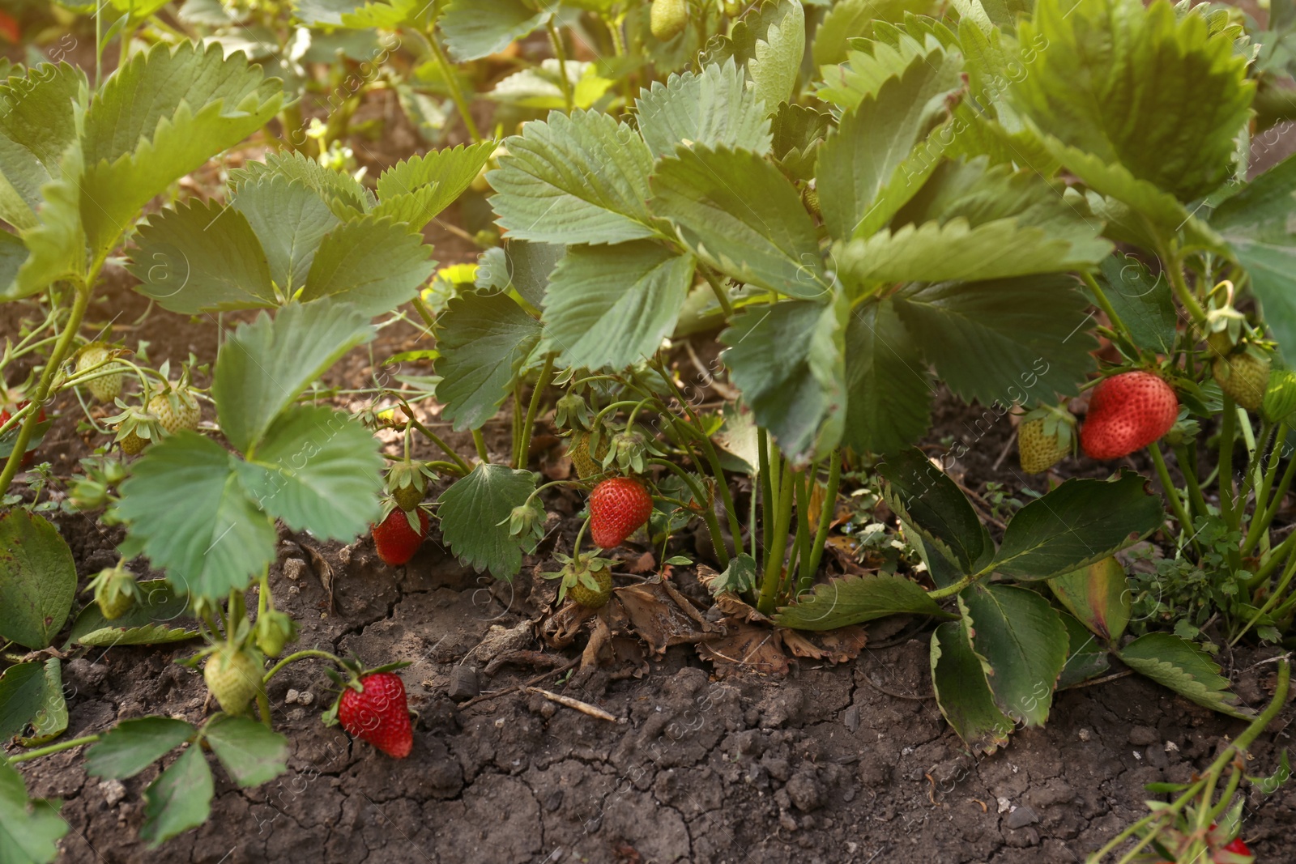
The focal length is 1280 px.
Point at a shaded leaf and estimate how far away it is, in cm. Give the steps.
Location: (857, 602)
Opposite edges: (774, 615), (933, 600)
Span in the image = √((933 - 774)² + (615 - 600)²) = 160 px
True span ≈ 5.5 cm
Depth = focal length · true span / span in the image = 1280 · 5.5 / 160 = 44.0 cm
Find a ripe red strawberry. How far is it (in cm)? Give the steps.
Location: (1127, 414)
Opposite edges: (1081, 446), (1170, 385)
Span in the image = √((1170 - 1081)² + (446 - 385)²) = 108 px
True span ≈ 3.4 cm
Depth = focal length · true span / span in the image = 1280 · 3.4 / 108 = 40.3 cm
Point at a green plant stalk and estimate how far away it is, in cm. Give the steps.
Location: (709, 459)
Opposite edges: (660, 367), (736, 553)
Span in the image = √((736 - 660)² + (553 - 367)²) = 201 px
True span ≈ 7.3 cm
Depth = focal length · true span / span in the image = 1280 · 7.3 / 201 = 46.5 cm
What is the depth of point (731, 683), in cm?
45.4
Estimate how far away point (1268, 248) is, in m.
0.35
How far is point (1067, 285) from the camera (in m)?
0.38
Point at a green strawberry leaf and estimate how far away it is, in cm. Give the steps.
Location: (164, 127)
Opposite edges: (81, 207), (244, 57)
Span in the image = √((244 - 81)² + (207 - 57)²) = 222 px
True span ≈ 7.0 cm
Depth = focal length · true span / span in the image = 1280 · 7.0 / 222 = 40.4 cm
